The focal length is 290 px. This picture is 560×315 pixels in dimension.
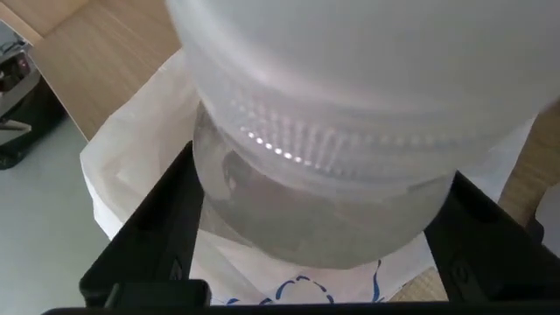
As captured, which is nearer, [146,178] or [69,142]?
[146,178]

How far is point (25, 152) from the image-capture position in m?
1.281

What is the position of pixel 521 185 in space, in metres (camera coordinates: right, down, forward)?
(0.147, 0.018, 0.174)

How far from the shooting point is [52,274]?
98.2 centimetres

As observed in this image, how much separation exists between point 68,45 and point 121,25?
0.086 m

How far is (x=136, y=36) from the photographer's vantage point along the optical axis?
1.245 ft

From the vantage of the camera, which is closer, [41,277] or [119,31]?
[119,31]

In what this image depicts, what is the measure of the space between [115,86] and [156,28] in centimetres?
10.3

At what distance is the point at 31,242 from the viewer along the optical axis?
105.0cm

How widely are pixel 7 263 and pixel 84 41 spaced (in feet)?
3.577

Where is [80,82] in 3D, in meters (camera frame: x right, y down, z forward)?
(-0.252, -0.093, 0.355)

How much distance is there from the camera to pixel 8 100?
3.924 ft

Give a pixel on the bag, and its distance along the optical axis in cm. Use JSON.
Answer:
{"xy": [131, 166], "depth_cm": 21.7}

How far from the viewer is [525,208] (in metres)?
0.167

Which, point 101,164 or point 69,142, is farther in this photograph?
point 69,142

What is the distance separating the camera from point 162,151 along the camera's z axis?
0.775 ft

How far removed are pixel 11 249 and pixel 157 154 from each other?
1269mm

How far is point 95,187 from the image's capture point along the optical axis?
19.5cm
